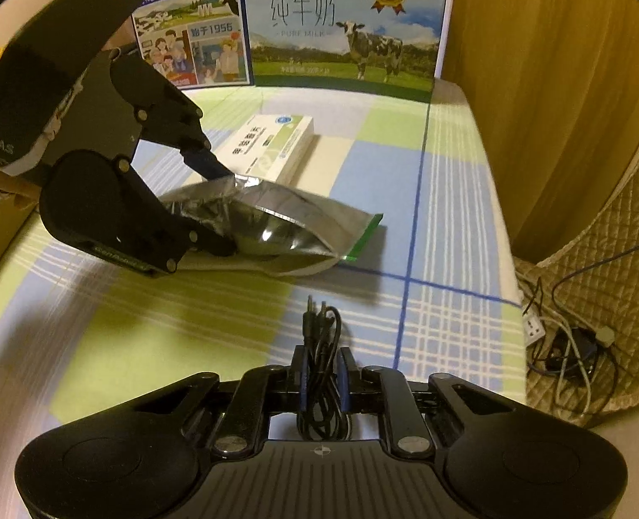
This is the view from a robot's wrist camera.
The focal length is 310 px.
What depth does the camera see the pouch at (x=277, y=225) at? 185 millimeters.
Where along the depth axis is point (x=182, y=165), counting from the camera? 312 millimeters.
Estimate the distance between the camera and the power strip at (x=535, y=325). 497 millimeters.
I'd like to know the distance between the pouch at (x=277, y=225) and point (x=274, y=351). 76 millimeters.
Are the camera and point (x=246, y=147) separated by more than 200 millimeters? Yep.
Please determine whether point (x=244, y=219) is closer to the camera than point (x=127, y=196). Nope.
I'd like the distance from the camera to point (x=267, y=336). 190 millimeters.
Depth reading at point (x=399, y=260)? 224 millimeters.
